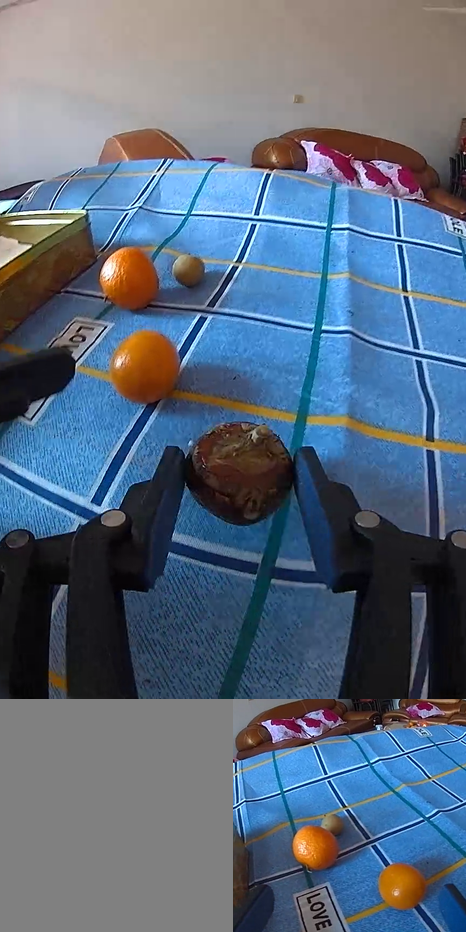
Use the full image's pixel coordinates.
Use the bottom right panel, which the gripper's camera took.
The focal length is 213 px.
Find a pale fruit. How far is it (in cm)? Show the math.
Location: (332, 824)
Edge pixels: (324, 817), (342, 829)
Apparent size = √((342 − 324)² + (829 − 817)²) = 22 px
True size ≈ 2.6 cm
Depth = focal length × true size ÷ apparent size = 213 × 2.6 ÷ 22 = 25.2 cm
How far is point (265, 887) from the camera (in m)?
0.10
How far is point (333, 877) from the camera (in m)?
0.20
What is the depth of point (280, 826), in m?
0.27
